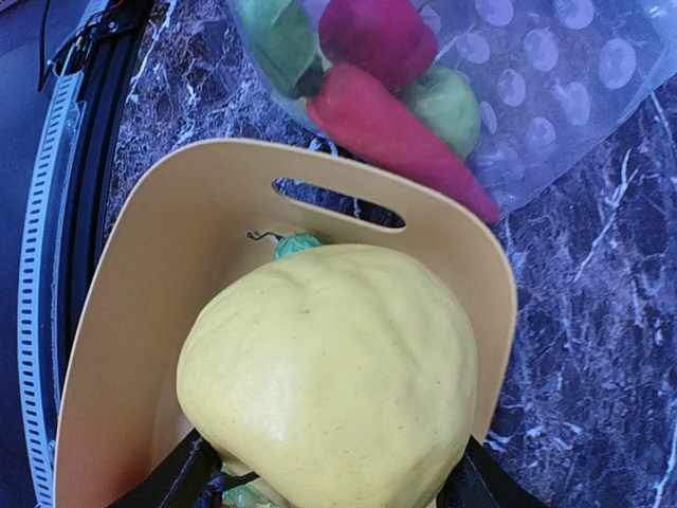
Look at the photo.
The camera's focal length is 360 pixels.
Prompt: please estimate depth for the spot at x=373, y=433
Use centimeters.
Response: 5.9 cm.

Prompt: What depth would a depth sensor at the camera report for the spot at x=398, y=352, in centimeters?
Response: 6.5 cm.

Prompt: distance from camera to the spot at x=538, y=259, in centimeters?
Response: 26.8 cm.

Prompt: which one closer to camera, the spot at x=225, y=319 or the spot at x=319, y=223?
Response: The spot at x=225, y=319.

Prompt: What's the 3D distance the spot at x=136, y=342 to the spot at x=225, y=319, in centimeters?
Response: 18.1 cm.

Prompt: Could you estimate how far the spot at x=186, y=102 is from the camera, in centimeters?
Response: 31.6 cm.

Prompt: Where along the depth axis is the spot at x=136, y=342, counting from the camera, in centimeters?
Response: 21.2 cm.

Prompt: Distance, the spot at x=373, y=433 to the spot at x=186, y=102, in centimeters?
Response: 34.7 cm.

